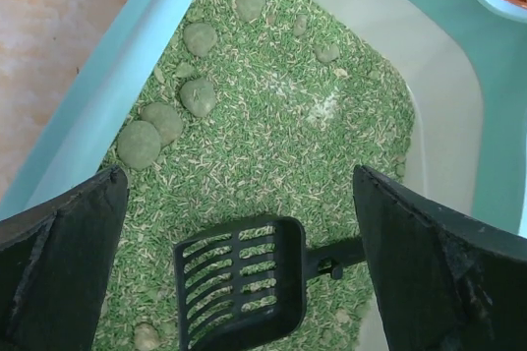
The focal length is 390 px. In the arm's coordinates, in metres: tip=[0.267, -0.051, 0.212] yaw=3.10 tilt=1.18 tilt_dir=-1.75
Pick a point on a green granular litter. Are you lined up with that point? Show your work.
Green granular litter: at (295, 119)
Where the gripper would land if lowered straight down: (173, 207)
Offset right in the picture: about 0.119 m
Offset up in the picture: about 0.090 m
Picture right, in the arm's axes = (cos(yaw), sin(yaw)) = (cos(3.10), sin(3.10)) = (-0.999, 0.042)
Picture up, in the arm's axes = (-sin(yaw), cos(yaw)) = (-0.042, -0.999)
Move = offset right * picture right + offset up * picture up = 0.119 * (-0.999, 0.042) + 0.090 * (-0.042, -0.999) = (-0.123, -0.085) m
New position = tip + move = (0.267, -0.051) + (-0.123, -0.085) = (0.144, -0.136) m
Length of the move = sqrt((-0.123)^2 + (-0.085)^2) = 0.150 m
Lined up (within 0.02 m)? 0.150 >= 0.02, so no
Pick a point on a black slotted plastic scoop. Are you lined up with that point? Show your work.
Black slotted plastic scoop: at (245, 271)
Where the gripper would land if lowered straight down: (173, 207)
Offset right in the picture: about 0.067 m
Offset up in the picture: about -0.051 m
Picture right, in the arm's axes = (cos(yaw), sin(yaw)) = (cos(3.10), sin(3.10)) = (-0.999, 0.042)
Picture up, in the arm's axes = (-sin(yaw), cos(yaw)) = (-0.042, -0.999)
Move = offset right * picture right + offset up * picture up = 0.067 * (-0.999, 0.042) + (-0.051) * (-0.042, -0.999) = (-0.065, 0.054) m
New position = tip + move = (0.267, -0.051) + (-0.065, 0.054) = (0.202, 0.003) m
Length of the move = sqrt((-0.065)^2 + 0.054^2) = 0.085 m
Lined up (within 0.02 m)? 0.085 >= 0.02, so no
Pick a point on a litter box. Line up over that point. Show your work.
Litter box: at (467, 50)
Where the gripper would land if lowered straight down: (173, 207)
Offset right in the picture: about 0.254 m
Offset up in the picture: about 0.143 m
Picture right, in the arm's axes = (cos(yaw), sin(yaw)) = (cos(3.10), sin(3.10)) = (-0.999, 0.042)
Picture up, in the arm's axes = (-sin(yaw), cos(yaw)) = (-0.042, -0.999)
Move = offset right * picture right + offset up * picture up = 0.254 * (-0.999, 0.042) + 0.143 * (-0.042, -0.999) = (-0.260, -0.132) m
New position = tip + move = (0.267, -0.051) + (-0.260, -0.132) = (0.007, -0.183) m
Length of the move = sqrt((-0.260)^2 + (-0.132)^2) = 0.292 m
Lined up before the move (within 0.02 m)? 0.292 >= 0.02, so no
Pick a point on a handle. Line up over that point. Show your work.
Handle: at (325, 260)
Where the gripper would land if lowered straight down: (173, 207)
Offset right in the picture: about 0.134 m
Offset up in the picture: about -0.041 m
Picture right, in the arm's axes = (cos(yaw), sin(yaw)) = (cos(3.10), sin(3.10)) = (-0.999, 0.042)
Picture up, in the arm's axes = (-sin(yaw), cos(yaw)) = (-0.042, -0.999)
Move = offset right * picture right + offset up * picture up = 0.134 * (-0.999, 0.042) + (-0.041) * (-0.042, -0.999) = (-0.132, 0.047) m
New position = tip + move = (0.267, -0.051) + (-0.132, 0.047) = (0.135, -0.004) m
Length of the move = sqrt((-0.132)^2 + 0.047^2) = 0.140 m
Lined up before the move (within 0.02 m)? 0.140 >= 0.02, so no
